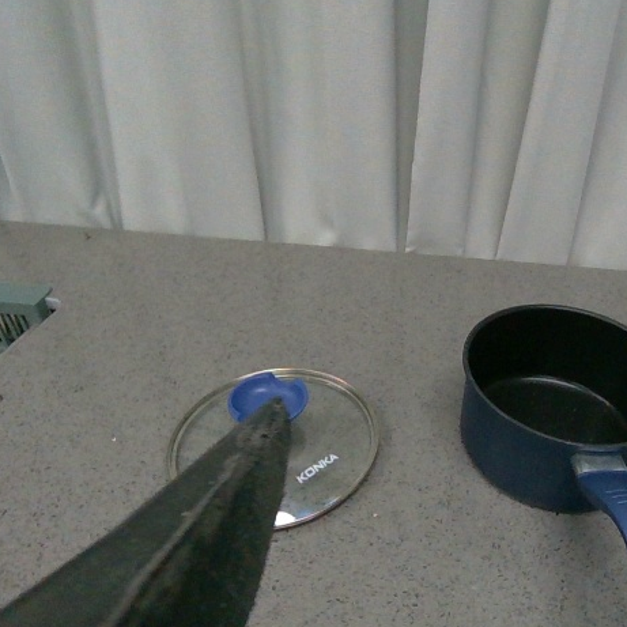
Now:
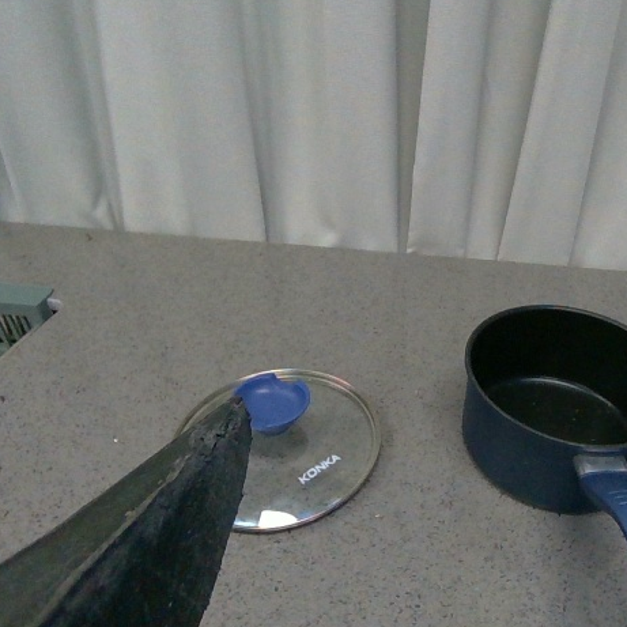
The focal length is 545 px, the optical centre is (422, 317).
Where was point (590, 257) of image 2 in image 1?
[589, 257]
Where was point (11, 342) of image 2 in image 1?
[9, 341]
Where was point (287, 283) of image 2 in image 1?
[286, 282]
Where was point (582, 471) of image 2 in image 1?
[580, 470]
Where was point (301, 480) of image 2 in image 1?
[299, 479]
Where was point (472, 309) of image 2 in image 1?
[471, 308]
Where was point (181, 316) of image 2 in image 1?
[179, 315]
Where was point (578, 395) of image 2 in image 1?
[576, 394]
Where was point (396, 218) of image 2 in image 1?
[395, 217]
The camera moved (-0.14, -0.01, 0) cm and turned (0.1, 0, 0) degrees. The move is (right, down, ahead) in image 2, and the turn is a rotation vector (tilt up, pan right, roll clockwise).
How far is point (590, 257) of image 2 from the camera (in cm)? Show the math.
In image 1: (589, 257)
Lens distortion: small
Corrected for the turn = (589, 257) rotated by (-0.1, 0, 0) degrees = (589, 258)
Disparity in x = 589 - 590 = -1 px, too small to triangulate
Depth by eye ≈ 74.2 cm
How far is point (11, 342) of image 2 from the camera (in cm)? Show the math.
In image 1: (9, 341)
Lens distortion: small
Corrected for the turn = (9, 341) rotated by (-0.1, 0, 0) degrees = (9, 342)
Disparity in x = 9 - 11 = -2 px, too small to triangulate
Depth by eye ≈ 63.1 cm
